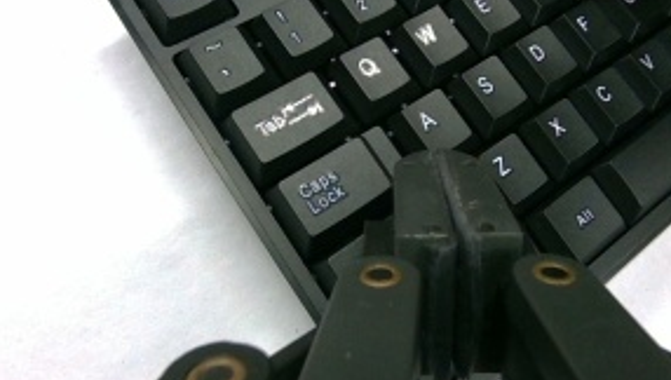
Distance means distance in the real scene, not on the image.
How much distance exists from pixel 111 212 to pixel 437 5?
0.10 meters

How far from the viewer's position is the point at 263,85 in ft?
0.39

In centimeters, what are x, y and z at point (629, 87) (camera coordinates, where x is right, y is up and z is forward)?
(8.0, 2.7, 12.8)

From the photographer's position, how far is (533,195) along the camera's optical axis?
0.12 metres

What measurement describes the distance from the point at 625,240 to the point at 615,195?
1.1 cm

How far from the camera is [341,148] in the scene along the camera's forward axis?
0.378 ft

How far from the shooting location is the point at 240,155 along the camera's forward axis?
0.382 ft

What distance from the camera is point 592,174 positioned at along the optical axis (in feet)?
0.40

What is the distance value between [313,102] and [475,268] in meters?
0.06

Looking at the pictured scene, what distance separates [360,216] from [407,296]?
0.172 ft

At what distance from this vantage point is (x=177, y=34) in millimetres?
121

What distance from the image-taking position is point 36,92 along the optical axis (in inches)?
5.21

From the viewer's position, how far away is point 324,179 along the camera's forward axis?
0.370 ft

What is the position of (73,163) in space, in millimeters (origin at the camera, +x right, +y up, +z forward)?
(-61, 7, 128)

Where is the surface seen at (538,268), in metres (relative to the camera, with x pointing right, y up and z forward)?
(0.027, -0.010, 0.065)

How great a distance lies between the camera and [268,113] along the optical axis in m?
0.12

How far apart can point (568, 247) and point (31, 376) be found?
0.12 meters

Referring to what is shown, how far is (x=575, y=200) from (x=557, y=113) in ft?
0.07
